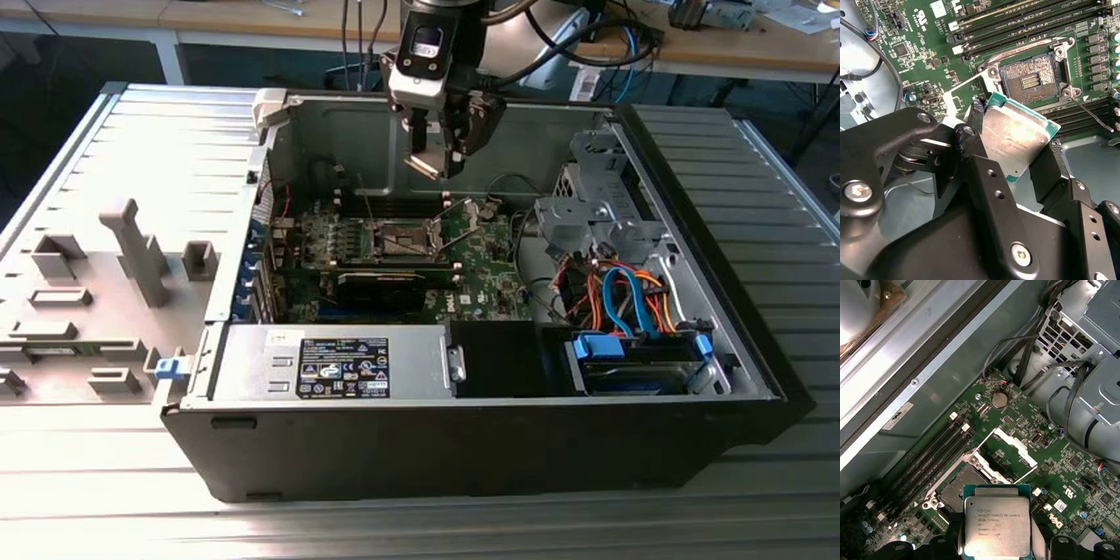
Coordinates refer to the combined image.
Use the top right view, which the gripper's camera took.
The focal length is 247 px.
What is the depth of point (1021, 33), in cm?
24.3
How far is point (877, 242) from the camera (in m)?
0.06
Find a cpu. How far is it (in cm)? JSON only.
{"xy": [1016, 133], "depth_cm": 14.3}
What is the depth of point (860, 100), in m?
0.29
